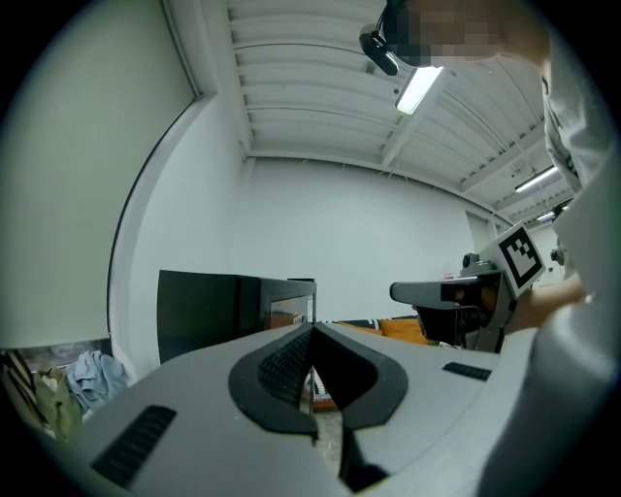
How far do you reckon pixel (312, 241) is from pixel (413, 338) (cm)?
Straight line: 157.4 centimetres.
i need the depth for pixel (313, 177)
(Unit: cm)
Somewhere near 189.3 centimetres.
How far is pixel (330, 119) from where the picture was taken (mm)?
Roughly 1443 millimetres.
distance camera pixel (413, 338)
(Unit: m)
About 1.226 metres.
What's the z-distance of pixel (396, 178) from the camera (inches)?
Roughly 80.9 inches.
